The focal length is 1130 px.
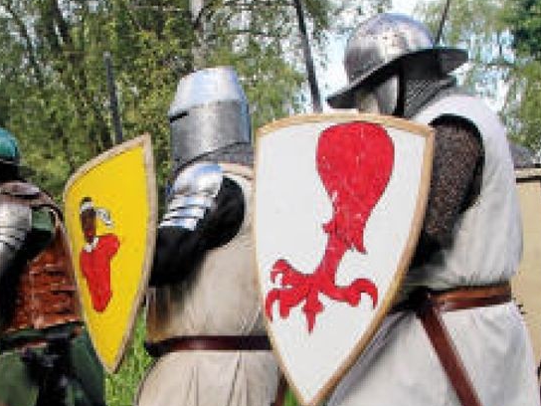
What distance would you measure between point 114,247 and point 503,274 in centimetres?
117

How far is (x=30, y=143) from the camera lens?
21.2 metres

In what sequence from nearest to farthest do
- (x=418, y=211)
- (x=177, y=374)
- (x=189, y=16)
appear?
(x=418, y=211) < (x=177, y=374) < (x=189, y=16)

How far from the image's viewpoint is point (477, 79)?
107 ft

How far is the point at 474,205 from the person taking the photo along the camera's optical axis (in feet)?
9.21

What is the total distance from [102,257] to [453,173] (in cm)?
121

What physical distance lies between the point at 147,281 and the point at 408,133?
36.5 inches

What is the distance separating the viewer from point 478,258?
2.81 metres

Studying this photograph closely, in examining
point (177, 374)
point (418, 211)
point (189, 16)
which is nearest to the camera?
point (418, 211)

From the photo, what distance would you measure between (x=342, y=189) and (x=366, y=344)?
0.38m

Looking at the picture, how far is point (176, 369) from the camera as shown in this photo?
3336mm

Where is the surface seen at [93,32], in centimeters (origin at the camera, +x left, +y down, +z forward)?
(299, -290, 1898)

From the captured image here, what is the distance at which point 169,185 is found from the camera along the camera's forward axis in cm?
354

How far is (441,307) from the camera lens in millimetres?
2787

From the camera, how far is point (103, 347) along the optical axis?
3412 millimetres

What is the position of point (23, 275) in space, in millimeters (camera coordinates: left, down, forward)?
(874, 255, 3927)

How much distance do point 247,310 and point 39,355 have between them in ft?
2.90

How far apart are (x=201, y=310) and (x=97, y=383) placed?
1.02 meters

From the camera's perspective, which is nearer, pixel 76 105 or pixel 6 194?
pixel 6 194

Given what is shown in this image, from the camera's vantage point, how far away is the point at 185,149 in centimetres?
367

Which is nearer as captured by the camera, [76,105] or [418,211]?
[418,211]

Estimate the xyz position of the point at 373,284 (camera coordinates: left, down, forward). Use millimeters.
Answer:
(-239, 190, 2678)

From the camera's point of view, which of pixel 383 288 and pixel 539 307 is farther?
pixel 539 307
